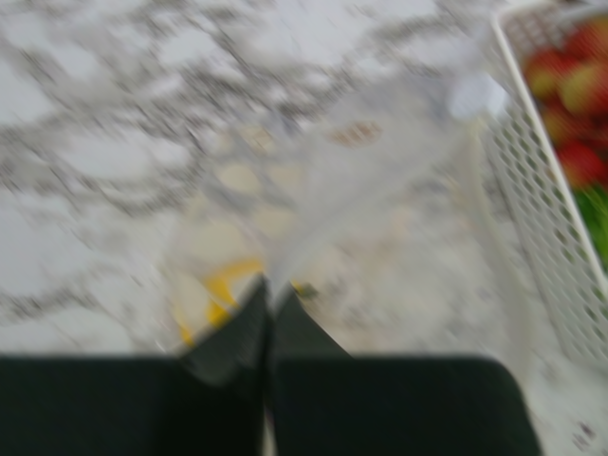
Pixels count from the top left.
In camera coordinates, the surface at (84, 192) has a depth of 0.355 m.
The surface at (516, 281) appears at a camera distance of 0.359 m.
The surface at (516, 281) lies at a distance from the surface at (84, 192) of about 0.383 m.
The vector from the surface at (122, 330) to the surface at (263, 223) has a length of 0.147 m.
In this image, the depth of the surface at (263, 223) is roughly 0.351 m.
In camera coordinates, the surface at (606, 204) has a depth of 0.326 m.
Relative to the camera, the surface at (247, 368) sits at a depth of 0.071 m.
